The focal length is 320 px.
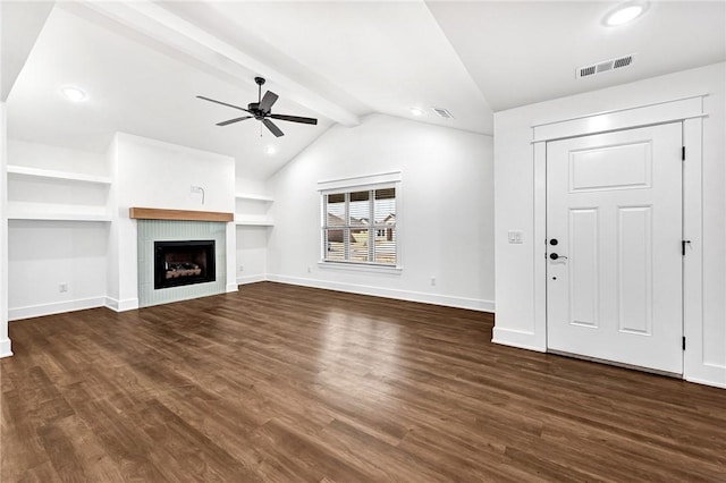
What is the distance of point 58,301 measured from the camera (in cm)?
486

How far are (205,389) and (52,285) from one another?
13.7 feet

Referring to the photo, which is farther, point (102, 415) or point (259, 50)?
point (259, 50)

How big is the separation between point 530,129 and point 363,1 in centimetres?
200

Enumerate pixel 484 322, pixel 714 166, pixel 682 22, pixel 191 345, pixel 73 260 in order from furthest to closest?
pixel 73 260 > pixel 484 322 > pixel 191 345 > pixel 714 166 > pixel 682 22

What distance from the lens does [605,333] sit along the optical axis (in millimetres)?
2910

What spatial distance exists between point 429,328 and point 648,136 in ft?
9.31

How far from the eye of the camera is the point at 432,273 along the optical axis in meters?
5.38

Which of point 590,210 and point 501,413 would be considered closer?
point 501,413

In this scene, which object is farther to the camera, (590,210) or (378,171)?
(378,171)

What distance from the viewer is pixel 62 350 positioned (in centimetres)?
329

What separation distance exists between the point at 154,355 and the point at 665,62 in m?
5.01

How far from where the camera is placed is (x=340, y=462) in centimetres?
168

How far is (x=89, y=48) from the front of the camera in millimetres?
3510

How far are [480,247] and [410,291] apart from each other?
1442 millimetres

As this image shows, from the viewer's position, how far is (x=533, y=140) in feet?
10.5

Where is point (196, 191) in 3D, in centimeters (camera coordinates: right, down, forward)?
(-308, -94, 596)

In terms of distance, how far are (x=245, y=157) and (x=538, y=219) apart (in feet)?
18.5

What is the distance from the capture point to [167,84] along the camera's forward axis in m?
4.34

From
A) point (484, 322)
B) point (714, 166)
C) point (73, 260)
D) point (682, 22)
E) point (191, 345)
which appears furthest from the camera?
point (73, 260)

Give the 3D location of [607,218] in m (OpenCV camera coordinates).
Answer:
(2.19, -0.21, 2.88)

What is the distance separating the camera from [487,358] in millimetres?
3043

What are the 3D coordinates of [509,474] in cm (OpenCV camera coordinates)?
(72, 115, 158)
